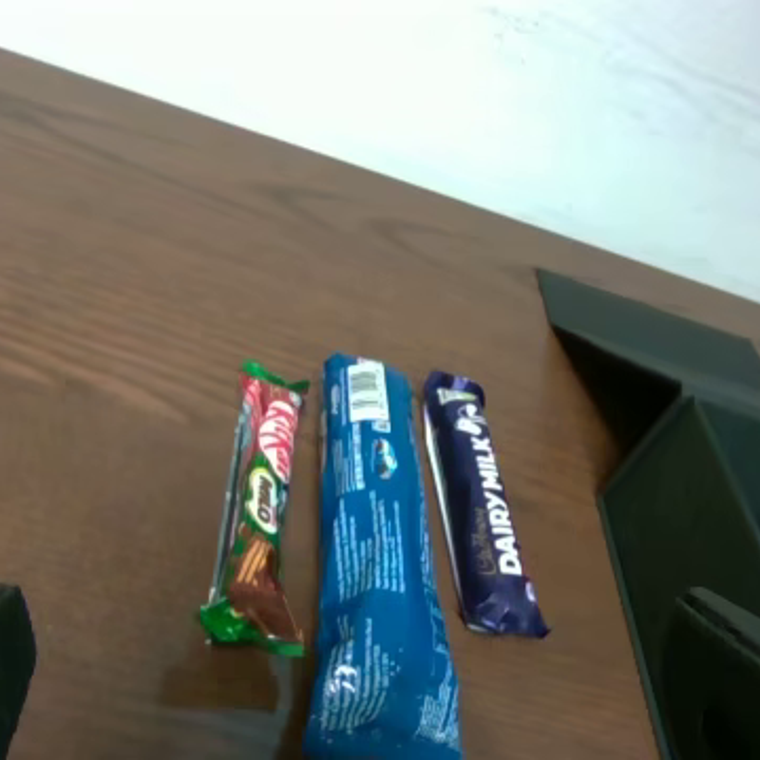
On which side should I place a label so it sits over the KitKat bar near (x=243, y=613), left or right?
Left.
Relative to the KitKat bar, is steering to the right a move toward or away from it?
Away from.
